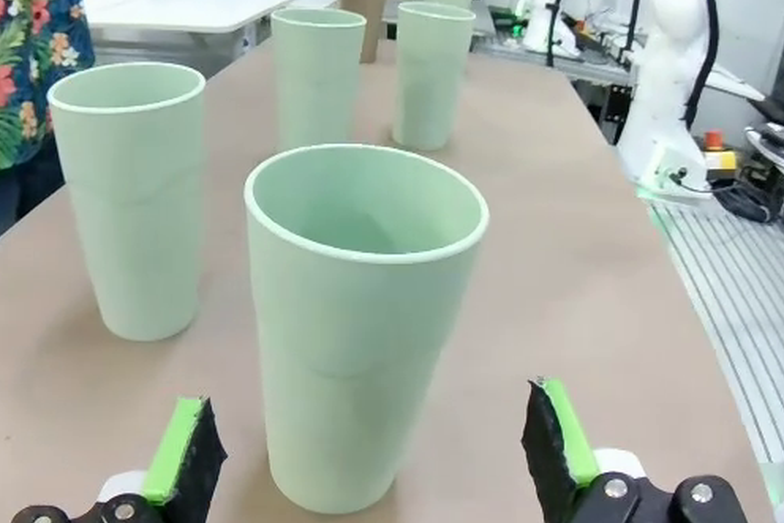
how wide would u say the green cup is
Options: 73 mm | 51 mm | 35 mm
73 mm
